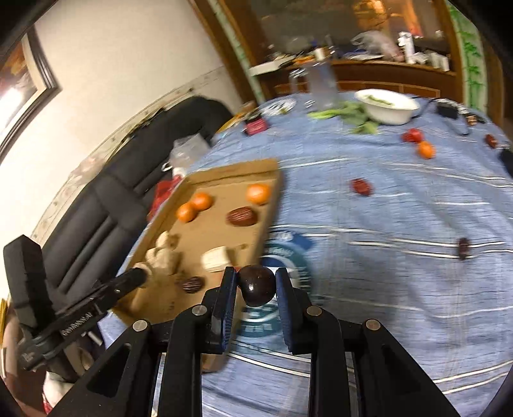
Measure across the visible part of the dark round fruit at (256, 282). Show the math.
Physical size ≈ 2.6 cm
Opposite edges: (253, 264), (260, 306)
Apparent size = sqrt((260 - 253)^2 + (306 - 264)^2) = 43 px
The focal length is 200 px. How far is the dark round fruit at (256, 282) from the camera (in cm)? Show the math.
Distance = focal length * physical size / apparent size = 200 * 2.6 / 43 = 12.1 cm
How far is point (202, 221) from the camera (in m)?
0.32
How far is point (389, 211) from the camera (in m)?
0.20
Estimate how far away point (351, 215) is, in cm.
22.4
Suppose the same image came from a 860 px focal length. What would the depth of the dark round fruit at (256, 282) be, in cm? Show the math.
Distance = focal length * physical size / apparent size = 860 * 2.6 / 43 = 52.0 cm
